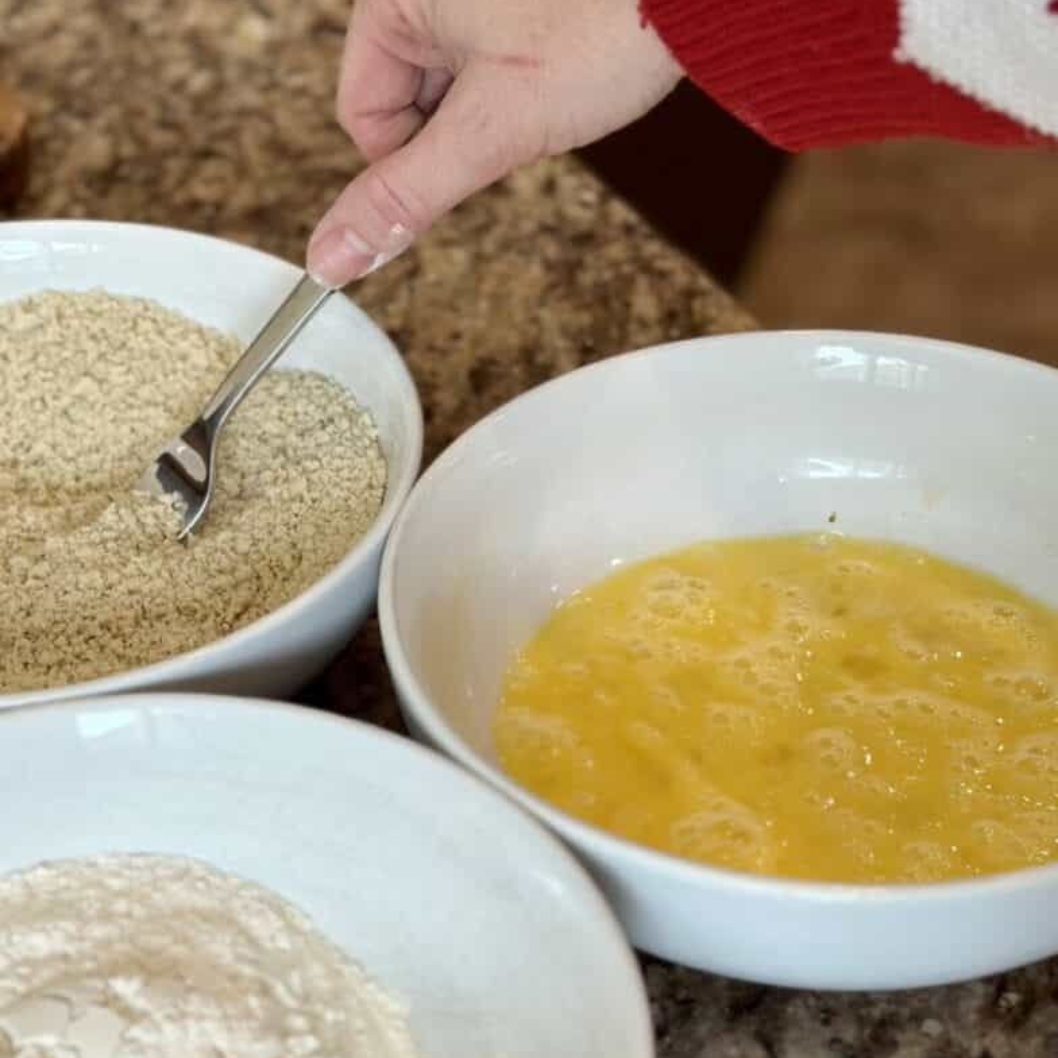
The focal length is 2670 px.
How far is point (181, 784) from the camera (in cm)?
75.0
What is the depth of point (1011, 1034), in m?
0.74
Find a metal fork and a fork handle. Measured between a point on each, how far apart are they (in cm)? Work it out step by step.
Metal fork: pixel (201, 435), depth ≈ 86.3 cm
Fork handle: pixel (266, 348), depth ≈ 86.6 cm
Difference in the image plane ≈ 3.5 cm
Depth difference = 86.6 - 86.3 = 0.3 cm
Distance = sqrt(difference in the image plane^2 + depth difference^2) = sqrt(3.5^2 + 0.3^2) = 3.5 cm
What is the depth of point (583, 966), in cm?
68.5
